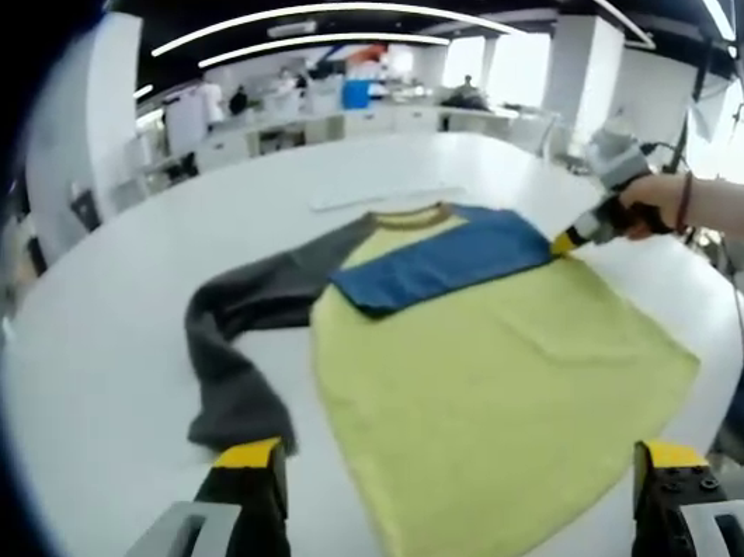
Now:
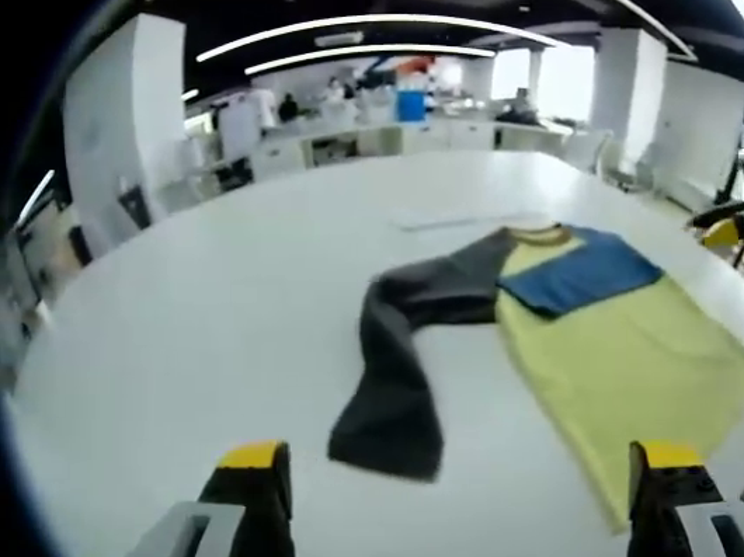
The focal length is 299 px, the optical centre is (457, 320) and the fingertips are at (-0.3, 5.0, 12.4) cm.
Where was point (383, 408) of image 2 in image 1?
[231, 414]
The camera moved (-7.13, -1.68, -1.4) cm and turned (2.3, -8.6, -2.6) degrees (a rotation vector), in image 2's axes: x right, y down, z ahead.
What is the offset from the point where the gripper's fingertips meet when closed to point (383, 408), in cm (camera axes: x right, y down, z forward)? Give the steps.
Match in image 1: (231, 414)
Lens distortion: too large to triangulate
Depth by eye ~ 22.8 cm
Right of the camera ~ -5.9 cm
Down from the camera ~ 7.1 cm
From the fingertips = (right, down, depth) - fingertips = (-5.9, 7.1, 22.8) - (-0.3, 5.0, 12.4) = (-5.6, 2.1, 10.4) cm
Would closing now pinch that exact spot? no
